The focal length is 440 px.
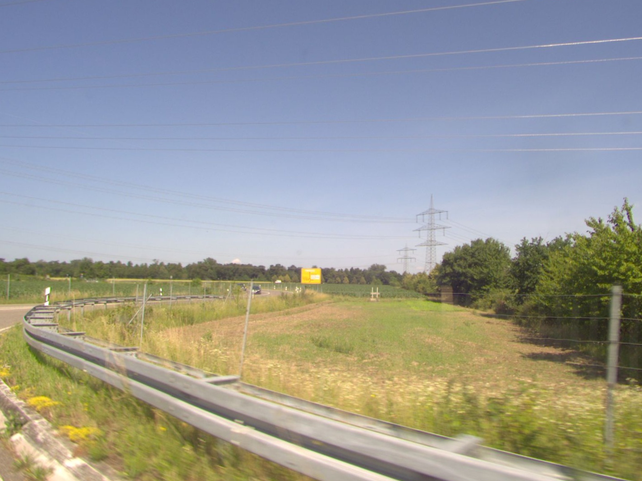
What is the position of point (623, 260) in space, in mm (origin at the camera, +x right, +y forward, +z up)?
(11648, 16452, -730)

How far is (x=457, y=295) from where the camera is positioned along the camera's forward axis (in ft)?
214

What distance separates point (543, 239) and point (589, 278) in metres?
21.4

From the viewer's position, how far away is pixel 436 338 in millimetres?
21008

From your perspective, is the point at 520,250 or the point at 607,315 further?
the point at 520,250

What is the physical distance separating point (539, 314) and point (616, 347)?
13029 mm

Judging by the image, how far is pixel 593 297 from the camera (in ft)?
56.5

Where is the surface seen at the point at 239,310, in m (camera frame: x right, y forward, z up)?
(-6.19, 34.16, -5.17)

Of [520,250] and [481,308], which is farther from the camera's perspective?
[481,308]

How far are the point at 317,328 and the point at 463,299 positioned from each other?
4132cm

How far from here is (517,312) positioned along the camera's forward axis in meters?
37.7

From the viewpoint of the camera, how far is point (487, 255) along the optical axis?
180 ft

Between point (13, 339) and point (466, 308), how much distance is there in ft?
159

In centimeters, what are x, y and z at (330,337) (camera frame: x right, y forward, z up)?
(42, 1851, -392)

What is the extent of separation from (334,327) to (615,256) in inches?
571

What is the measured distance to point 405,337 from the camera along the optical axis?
2113 cm

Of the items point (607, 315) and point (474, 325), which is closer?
point (607, 315)

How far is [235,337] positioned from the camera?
19.8 m

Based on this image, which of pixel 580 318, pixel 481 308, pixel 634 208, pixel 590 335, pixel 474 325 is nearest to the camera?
pixel 634 208

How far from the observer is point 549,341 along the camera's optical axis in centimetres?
2109

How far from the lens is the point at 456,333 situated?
24.2 meters

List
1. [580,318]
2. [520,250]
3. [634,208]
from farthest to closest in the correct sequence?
1. [520,250]
2. [580,318]
3. [634,208]

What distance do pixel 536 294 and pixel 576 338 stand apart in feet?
34.2
